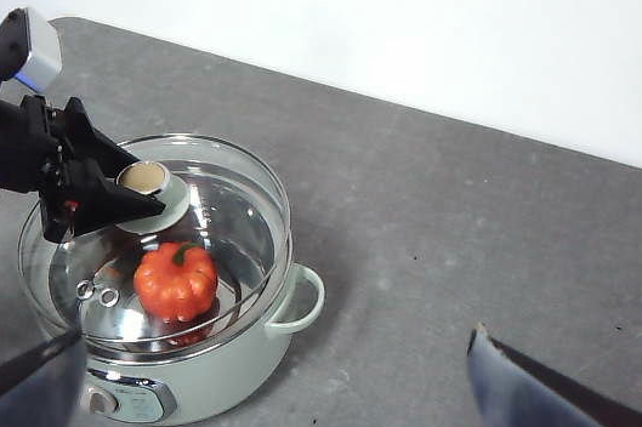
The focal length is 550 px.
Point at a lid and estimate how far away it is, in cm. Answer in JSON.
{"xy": [227, 204], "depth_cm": 56.1}
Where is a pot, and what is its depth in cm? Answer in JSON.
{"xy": [160, 373], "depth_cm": 43.3}
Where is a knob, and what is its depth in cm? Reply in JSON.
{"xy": [97, 400], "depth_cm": 45.1}
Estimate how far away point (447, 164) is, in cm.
77.3
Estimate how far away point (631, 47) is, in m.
0.67
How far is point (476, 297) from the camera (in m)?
0.63
